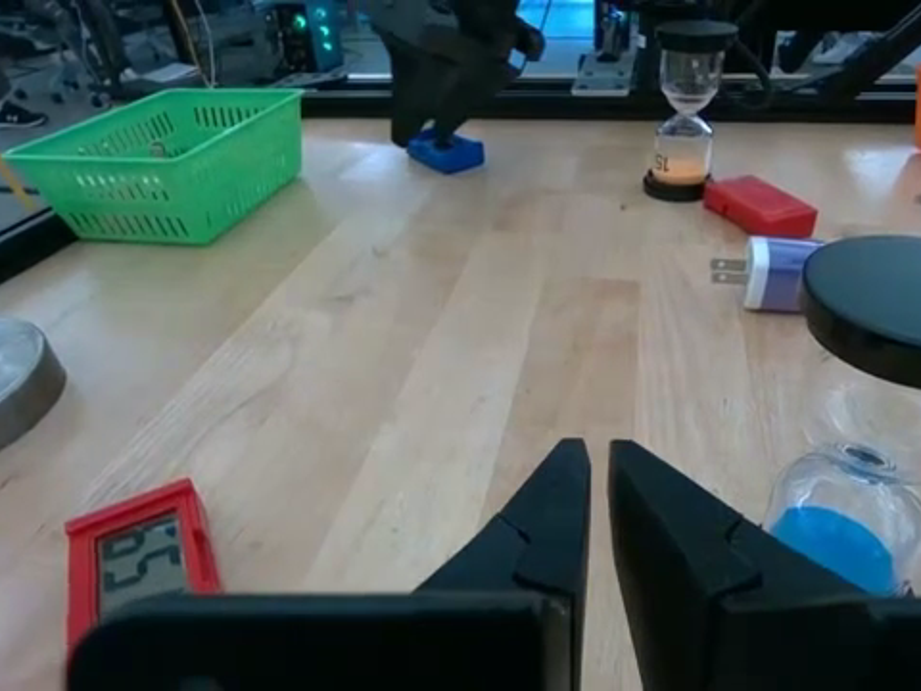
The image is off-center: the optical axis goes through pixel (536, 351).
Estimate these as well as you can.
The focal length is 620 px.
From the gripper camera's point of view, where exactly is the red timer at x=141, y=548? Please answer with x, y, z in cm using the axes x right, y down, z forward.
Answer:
[-11.5, 5.7, 18.0]
